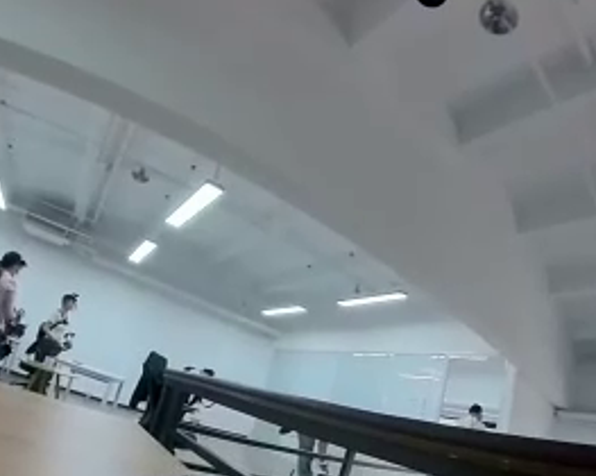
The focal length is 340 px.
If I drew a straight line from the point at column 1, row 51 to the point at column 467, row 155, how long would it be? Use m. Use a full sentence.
Going straight from the point at column 1, row 51 to the point at column 467, row 155 covers 4.12 m.

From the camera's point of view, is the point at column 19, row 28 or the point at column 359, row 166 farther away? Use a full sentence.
When the point at column 359, row 166 and the point at column 19, row 28 are compared by camera distance, the farther is the point at column 359, row 166.

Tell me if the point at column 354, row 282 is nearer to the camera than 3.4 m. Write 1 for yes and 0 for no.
0

